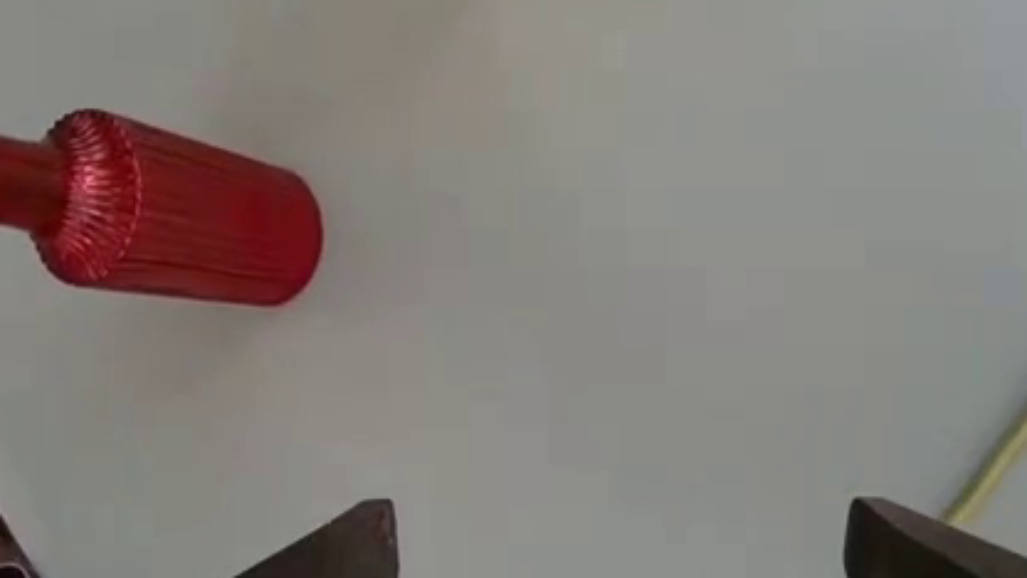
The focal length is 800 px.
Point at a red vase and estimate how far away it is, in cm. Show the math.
Location: (156, 213)
Opposite edges: (95, 286), (146, 126)
Span in pixels = √((146 - 95)² + (286 - 126)²) = 168 px
True span ≈ 5.5 cm
Depth = focal length × true span / span in pixels = 800 × 5.5 / 168 = 26.2 cm
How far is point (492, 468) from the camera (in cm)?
29.5
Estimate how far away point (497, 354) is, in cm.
29.5
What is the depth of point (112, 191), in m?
0.247
